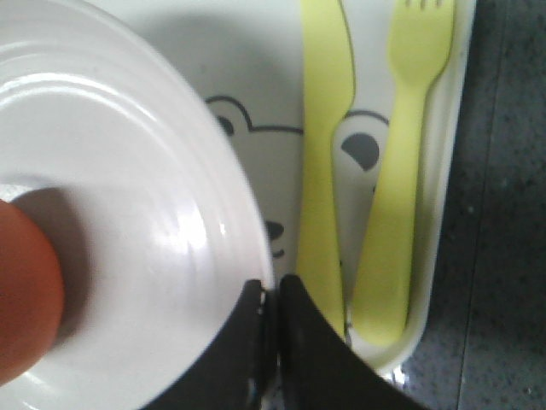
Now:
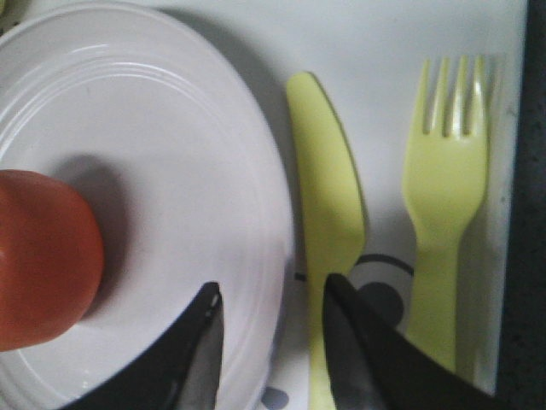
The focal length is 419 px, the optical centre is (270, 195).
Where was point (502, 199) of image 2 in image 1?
[462, 54]
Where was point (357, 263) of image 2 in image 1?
[345, 117]
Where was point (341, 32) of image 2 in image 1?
out of view
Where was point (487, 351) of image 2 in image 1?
[443, 173]
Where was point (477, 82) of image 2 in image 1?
out of view
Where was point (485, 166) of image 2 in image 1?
[451, 31]
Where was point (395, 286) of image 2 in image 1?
[375, 133]
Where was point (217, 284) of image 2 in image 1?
on the gripper
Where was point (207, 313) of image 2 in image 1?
on the gripper
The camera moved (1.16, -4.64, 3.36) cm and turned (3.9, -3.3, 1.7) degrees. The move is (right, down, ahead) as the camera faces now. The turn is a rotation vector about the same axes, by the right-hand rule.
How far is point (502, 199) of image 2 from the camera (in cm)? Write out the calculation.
Match in image 1: (462, 54)
Lens distortion: small
Without the rotation = (462, 54) rotated by (-3.9, 3.3, -1.7) degrees = (484, 76)
Parallax in y = 76 - 199 = -123 px
Pixels from centre = 76 - 195 = -119 px
Depth = (focal length * move down - pixels from centre * move ahead) / parallax = (419 * (-4.64) - (-119) * 3.36) / (-123) = (-1944.16 - (-399.84)) / (-123) = -1544.32 / (-123) = 12.6 cm
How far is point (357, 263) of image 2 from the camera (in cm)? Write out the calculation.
Match in image 1: (345, 117)
Lens distortion: small
Without the rotation = (345, 117) rotated by (-3.9, 3.3, -1.7) degrees = (367, 143)
Parallax in y = 143 - 263 = -120 px
Pixels from centre = 143 - 195 = -52 px
Depth = (focal length * move down - pixels from centre * move ahead) / parallax = (419 * (-4.64) - (-52) * 3.36) / (-120) = (-1944.16 - (-174.72)) / (-120) = -1769.44 / (-120) = 14.7 cm
